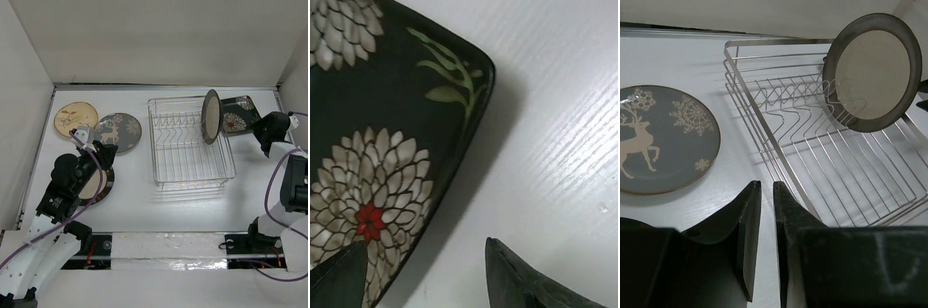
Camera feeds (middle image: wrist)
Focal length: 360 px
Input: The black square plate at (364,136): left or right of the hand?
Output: Left, I think.
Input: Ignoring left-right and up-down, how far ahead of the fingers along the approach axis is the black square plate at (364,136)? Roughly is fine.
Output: Around 5 inches forward.
